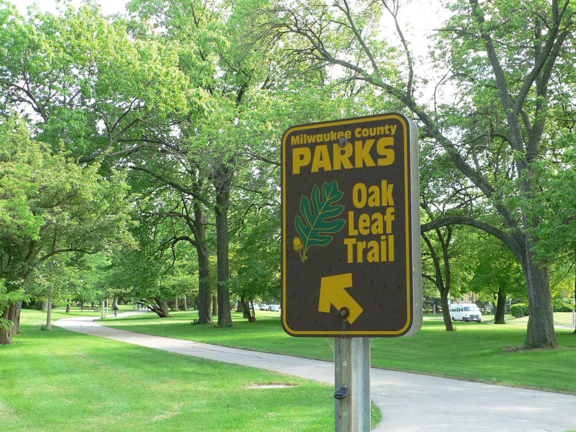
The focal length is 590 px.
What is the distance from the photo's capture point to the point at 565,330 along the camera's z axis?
1426 inches

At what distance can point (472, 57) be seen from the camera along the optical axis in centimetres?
2202

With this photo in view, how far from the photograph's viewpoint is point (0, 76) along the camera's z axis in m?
23.8

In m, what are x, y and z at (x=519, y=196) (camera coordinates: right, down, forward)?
(6.92, -0.58, 17.52)

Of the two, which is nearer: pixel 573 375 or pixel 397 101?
pixel 573 375

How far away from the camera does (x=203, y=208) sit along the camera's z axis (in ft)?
112

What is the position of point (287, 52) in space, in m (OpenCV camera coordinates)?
(-0.02, -6.80, 24.36)

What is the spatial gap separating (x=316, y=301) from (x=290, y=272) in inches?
6.1

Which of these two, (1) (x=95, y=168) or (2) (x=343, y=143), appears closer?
(2) (x=343, y=143)

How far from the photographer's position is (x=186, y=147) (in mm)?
27469

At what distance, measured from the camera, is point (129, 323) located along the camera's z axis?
4878 centimetres

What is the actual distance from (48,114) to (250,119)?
29.4 feet

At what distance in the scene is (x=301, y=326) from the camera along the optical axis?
2.23 m

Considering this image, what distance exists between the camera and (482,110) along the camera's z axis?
21203 millimetres

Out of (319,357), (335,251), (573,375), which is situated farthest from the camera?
(319,357)

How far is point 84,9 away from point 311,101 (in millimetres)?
11578

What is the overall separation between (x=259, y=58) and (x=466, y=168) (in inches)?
364

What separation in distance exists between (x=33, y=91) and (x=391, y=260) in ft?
82.2

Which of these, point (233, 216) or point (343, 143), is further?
point (233, 216)

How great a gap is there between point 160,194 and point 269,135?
50.4 ft

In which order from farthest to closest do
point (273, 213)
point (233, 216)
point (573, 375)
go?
point (233, 216) → point (273, 213) → point (573, 375)

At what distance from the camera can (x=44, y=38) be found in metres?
23.2

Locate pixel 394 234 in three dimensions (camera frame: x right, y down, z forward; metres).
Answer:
(0.39, 0.07, 2.13)
